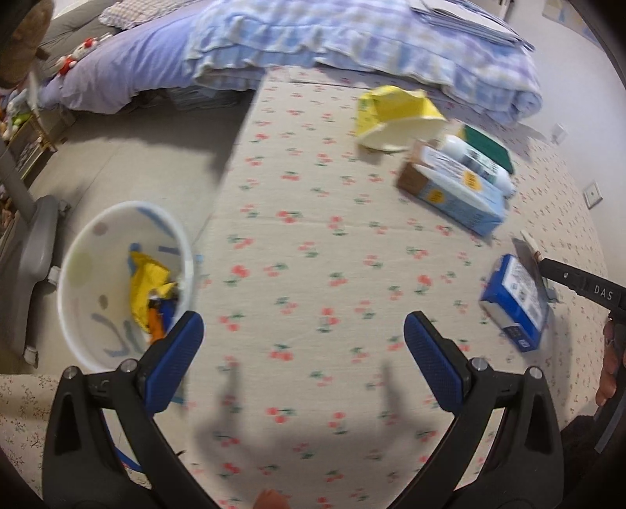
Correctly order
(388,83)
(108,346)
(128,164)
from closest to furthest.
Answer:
(108,346) < (388,83) < (128,164)

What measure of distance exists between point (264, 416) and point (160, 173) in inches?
28.59

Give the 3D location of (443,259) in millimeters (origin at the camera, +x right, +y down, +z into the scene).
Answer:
(128, 12, 194)

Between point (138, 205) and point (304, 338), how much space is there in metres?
0.215

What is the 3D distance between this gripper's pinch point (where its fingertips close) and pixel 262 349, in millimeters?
55

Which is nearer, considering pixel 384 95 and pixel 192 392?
pixel 192 392

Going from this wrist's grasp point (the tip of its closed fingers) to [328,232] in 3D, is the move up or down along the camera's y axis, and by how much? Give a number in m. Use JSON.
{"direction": "up", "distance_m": 0.047}

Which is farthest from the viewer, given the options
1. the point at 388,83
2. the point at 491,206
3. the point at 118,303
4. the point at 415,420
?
the point at 388,83

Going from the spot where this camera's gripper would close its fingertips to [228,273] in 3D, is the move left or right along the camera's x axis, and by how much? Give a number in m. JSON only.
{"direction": "left", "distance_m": 0.058}

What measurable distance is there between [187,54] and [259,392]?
1.827 feet

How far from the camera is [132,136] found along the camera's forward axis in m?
0.712

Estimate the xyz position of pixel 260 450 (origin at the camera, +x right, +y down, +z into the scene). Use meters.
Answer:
(-0.031, 0.145, 0.124)

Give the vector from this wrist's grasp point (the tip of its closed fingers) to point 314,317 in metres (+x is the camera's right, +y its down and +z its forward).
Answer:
(0.008, 0.017, 0.040)

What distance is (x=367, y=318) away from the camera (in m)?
0.171

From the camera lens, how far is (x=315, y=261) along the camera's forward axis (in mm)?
189

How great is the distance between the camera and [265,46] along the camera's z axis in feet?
0.997

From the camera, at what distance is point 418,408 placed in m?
0.139

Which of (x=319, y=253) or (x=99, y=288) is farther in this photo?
(x=99, y=288)

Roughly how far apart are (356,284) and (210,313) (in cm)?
11.4

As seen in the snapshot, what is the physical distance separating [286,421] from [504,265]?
0.233 metres

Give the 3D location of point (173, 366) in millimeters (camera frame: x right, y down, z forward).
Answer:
(-49, 45, 73)

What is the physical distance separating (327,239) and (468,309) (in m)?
0.144

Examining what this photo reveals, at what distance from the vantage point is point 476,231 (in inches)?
8.10

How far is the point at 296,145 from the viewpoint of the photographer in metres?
0.244

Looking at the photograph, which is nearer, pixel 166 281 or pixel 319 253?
pixel 319 253

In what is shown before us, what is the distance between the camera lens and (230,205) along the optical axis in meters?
0.208

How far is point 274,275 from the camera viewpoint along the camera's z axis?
0.598 ft
